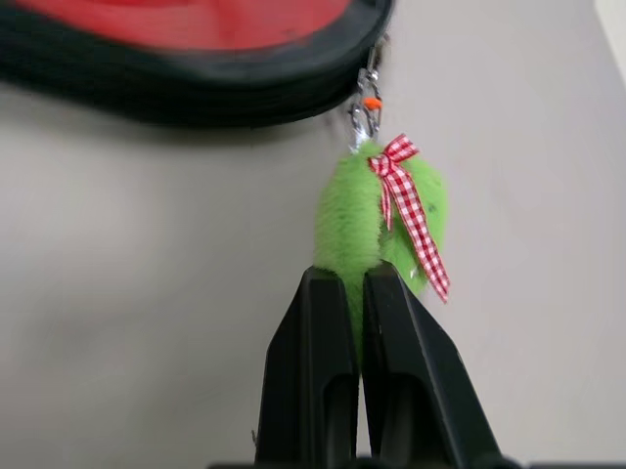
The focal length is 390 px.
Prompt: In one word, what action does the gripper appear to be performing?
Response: Pulling

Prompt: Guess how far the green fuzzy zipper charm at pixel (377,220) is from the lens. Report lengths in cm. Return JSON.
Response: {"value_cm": 9.7}

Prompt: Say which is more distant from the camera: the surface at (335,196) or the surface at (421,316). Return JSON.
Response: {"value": "surface at (335,196)"}

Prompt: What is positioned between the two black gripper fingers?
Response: A fuzzy green object

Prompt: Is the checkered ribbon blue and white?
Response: No, it is red and white.

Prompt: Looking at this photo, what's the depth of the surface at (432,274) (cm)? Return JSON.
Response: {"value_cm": 12.4}

